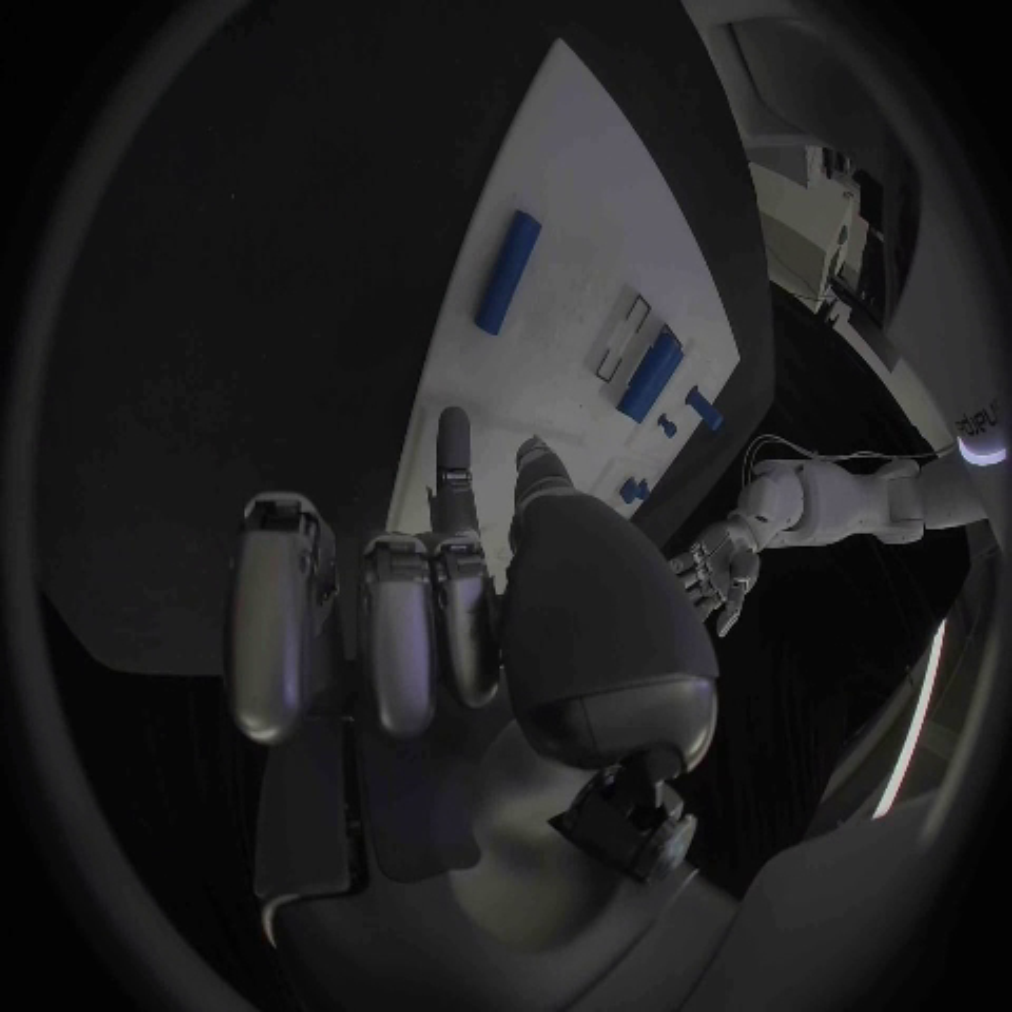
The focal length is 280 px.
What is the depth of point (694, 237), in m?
0.153
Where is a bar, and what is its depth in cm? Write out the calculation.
Pixel: (507, 273)
Endpoints: (484, 329), (529, 215)
Size in the image = sqrt((529 - 484)**2 + (329 - 215)**2) = 123 px
Physical size ~ 5.1 cm
Distance = focal length * physical size / size in the image = 280 * 5.1 / 123 = 11.6 cm
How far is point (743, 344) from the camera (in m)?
0.278
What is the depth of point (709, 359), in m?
0.258
